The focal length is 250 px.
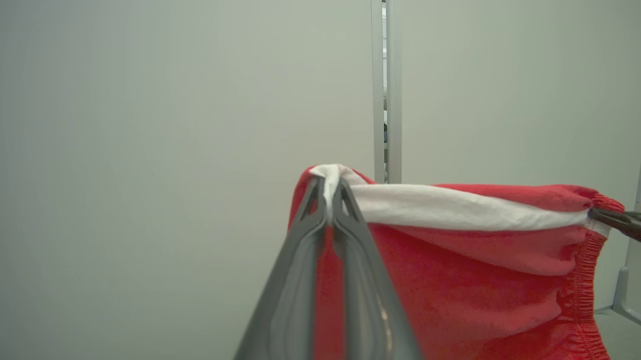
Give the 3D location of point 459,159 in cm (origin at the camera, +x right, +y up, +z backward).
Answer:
(40.4, 3.8, -69.8)

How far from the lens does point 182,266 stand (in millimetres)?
599

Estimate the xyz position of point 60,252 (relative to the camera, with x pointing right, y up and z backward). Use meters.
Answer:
(-0.607, -0.189, -0.539)

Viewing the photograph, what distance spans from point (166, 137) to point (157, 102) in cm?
7.9

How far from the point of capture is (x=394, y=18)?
1.979 ft

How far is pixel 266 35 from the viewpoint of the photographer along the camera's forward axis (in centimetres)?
55.9

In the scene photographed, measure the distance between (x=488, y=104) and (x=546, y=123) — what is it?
230mm

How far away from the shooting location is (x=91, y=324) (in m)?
0.57

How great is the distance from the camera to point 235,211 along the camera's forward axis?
1.985 feet

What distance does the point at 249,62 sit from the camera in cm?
56.1

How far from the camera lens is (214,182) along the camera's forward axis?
1.922 ft

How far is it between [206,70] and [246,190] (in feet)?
0.95

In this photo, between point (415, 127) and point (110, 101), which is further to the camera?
point (415, 127)

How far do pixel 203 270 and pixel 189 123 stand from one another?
0.36 metres

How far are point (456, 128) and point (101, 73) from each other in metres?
0.88

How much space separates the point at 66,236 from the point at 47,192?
109 millimetres

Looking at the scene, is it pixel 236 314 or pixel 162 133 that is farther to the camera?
pixel 236 314

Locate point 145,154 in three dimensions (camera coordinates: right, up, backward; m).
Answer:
(-0.396, 0.040, -0.548)

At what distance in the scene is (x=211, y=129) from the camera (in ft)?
1.86

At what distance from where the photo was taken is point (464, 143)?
69.3 cm

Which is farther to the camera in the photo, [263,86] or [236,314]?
[236,314]
